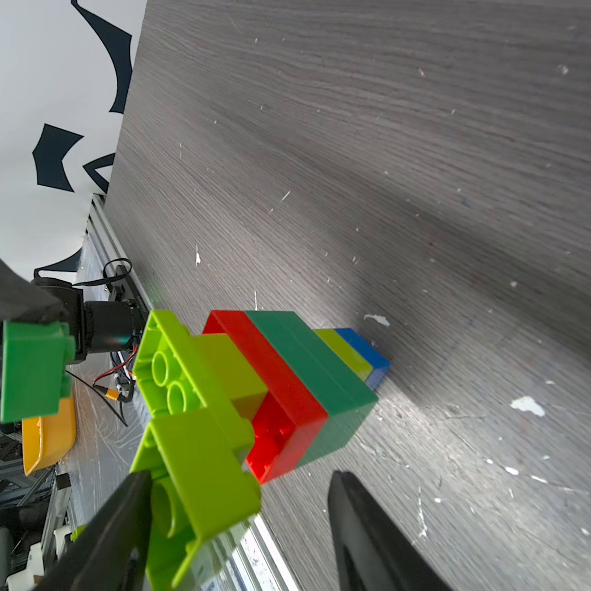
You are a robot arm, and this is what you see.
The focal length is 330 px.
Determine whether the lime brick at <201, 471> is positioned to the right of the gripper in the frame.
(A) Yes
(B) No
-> (B) No
